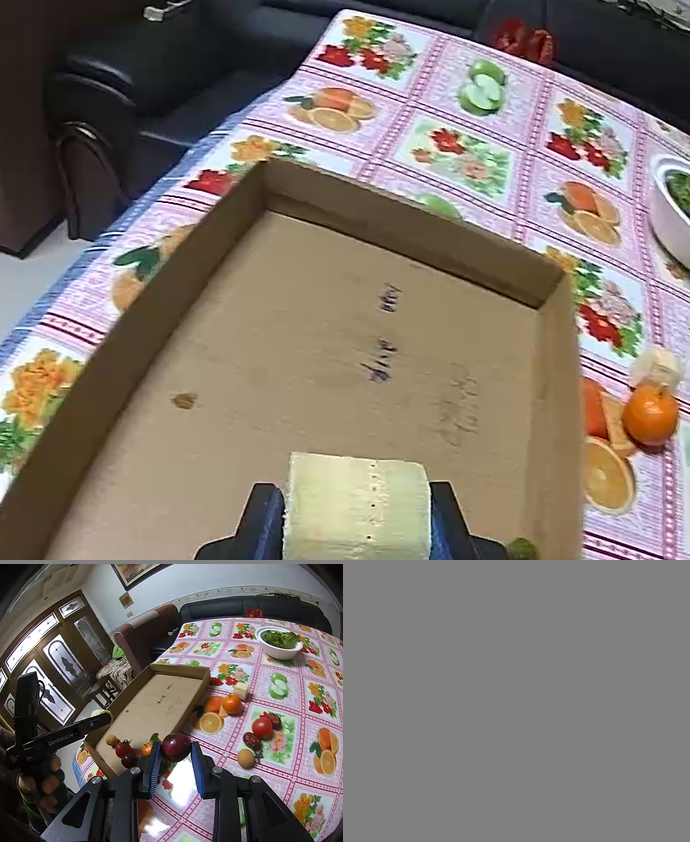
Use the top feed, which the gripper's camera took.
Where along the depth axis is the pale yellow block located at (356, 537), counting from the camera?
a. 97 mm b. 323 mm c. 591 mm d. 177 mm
a.
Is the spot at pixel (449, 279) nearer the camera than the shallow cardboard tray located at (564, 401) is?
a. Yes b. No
b.
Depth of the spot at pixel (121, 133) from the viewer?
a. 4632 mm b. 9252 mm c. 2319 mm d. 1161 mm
d.
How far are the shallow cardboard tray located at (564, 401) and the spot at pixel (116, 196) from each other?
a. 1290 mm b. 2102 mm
a.
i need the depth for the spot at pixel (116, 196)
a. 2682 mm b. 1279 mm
b.
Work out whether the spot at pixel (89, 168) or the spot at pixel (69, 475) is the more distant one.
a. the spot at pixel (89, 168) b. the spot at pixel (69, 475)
a.
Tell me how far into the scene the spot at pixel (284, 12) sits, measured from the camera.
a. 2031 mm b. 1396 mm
b.
